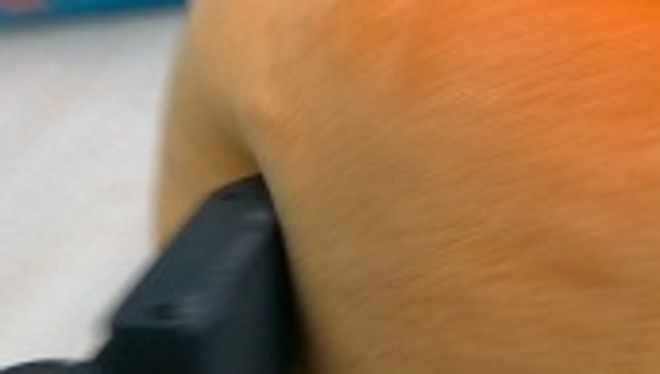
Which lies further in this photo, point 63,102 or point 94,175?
point 63,102

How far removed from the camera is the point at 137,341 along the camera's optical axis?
7.0cm

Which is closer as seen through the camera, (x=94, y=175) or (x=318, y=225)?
(x=318, y=225)

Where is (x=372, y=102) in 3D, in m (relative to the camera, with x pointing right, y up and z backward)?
(0.004, 0.007, -0.074)

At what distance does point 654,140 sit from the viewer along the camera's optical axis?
0.07 m

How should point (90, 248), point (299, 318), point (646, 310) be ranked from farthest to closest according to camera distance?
point (90, 248) → point (299, 318) → point (646, 310)

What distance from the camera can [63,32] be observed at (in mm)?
286

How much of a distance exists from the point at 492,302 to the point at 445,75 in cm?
2.0

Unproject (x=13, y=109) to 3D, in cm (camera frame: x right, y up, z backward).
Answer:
(-8.9, 2.3, -26.0)

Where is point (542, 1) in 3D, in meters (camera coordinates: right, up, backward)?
(0.018, 0.016, -0.068)

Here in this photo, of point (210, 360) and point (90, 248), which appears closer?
point (210, 360)

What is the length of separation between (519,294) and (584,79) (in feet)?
0.06

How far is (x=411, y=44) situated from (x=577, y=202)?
0.02 m

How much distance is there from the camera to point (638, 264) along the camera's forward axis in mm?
66

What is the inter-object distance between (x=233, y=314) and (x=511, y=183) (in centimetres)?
2.6

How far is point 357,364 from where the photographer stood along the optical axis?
78mm

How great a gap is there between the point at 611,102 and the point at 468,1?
15mm

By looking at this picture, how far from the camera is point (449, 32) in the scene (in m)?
0.07

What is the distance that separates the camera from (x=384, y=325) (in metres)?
0.08

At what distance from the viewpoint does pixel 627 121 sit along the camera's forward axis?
0.215ft

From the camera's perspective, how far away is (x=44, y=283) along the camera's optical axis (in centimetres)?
21.4

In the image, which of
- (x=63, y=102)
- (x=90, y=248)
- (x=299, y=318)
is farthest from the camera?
(x=63, y=102)
